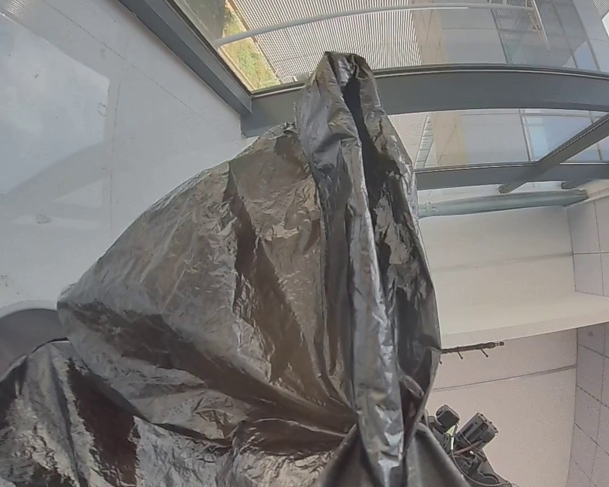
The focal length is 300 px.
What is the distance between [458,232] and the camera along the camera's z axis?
3.229 metres

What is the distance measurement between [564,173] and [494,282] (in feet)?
4.765

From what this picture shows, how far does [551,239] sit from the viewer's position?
9.416 feet

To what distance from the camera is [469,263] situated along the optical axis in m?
3.153

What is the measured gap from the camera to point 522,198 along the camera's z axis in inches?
111.28

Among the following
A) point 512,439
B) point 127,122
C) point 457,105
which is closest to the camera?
point 127,122

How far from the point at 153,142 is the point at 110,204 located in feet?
0.712

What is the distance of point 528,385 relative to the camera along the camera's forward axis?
2919 millimetres

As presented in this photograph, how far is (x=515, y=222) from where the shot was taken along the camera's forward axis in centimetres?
302.5

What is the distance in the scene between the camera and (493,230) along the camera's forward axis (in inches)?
122.08

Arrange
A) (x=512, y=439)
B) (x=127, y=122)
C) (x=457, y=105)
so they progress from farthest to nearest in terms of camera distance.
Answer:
(x=512, y=439)
(x=457, y=105)
(x=127, y=122)

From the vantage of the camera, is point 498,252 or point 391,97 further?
point 498,252

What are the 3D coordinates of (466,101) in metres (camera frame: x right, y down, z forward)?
(0.617, -0.586, 1.047)

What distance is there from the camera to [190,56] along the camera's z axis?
0.846 metres

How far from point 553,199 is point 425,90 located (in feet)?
9.287

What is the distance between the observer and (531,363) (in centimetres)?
294.1

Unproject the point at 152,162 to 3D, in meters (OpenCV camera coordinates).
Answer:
(-0.384, -0.201, 0.743)

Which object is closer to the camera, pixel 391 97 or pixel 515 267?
pixel 391 97

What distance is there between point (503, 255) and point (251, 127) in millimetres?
3135

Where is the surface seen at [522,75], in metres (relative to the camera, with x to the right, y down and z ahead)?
(0.859, -0.735, 0.971)

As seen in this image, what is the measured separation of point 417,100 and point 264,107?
623 millimetres

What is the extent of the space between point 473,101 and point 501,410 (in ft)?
12.480
